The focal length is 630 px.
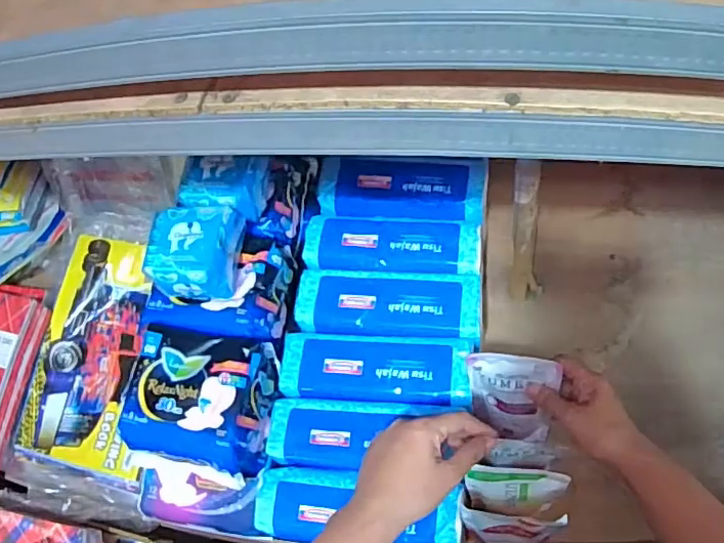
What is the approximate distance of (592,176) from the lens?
30.12 inches

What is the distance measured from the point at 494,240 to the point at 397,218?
15.7 centimetres

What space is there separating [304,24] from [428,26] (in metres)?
0.05

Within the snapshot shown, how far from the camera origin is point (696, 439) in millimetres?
607

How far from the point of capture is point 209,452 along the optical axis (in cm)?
53.0

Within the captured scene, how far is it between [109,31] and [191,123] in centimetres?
7.0

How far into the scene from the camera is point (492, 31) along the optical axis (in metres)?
0.24

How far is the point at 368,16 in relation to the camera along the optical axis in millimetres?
251

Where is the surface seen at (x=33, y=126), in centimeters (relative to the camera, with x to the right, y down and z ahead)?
(-21.3, -8.6, 35.4)

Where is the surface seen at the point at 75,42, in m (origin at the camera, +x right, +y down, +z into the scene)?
(-0.155, -0.114, 0.289)

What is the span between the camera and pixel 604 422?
1.587 ft

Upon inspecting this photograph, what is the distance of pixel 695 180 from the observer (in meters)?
0.73

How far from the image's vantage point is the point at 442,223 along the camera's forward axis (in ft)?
2.19

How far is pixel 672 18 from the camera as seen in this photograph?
223 millimetres

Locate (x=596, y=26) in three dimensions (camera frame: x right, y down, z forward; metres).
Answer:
(0.095, -0.102, 0.233)
